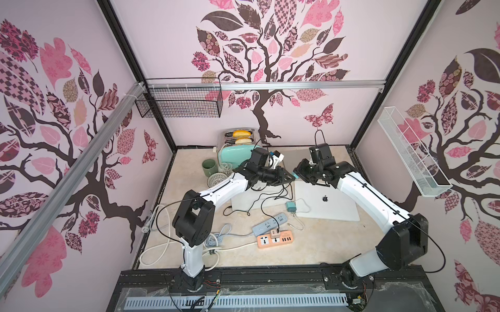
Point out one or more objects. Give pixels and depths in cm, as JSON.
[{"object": "orange power strip", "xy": [286, 237], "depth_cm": 83.8}, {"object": "green ceramic cup", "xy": [209, 167], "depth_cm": 105.6}, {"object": "front orange bread slice", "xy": [240, 141], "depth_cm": 100.0}, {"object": "pink charger on orange strip", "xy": [274, 234], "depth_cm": 80.6}, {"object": "black wire basket", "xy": [201, 96], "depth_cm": 95.2}, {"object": "white wire shelf", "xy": [401, 140], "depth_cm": 87.3}]
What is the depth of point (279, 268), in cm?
79.1
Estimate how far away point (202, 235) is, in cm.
51.2
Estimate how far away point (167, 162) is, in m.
1.215
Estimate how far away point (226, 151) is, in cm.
97.3
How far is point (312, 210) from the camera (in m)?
0.933
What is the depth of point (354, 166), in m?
1.135
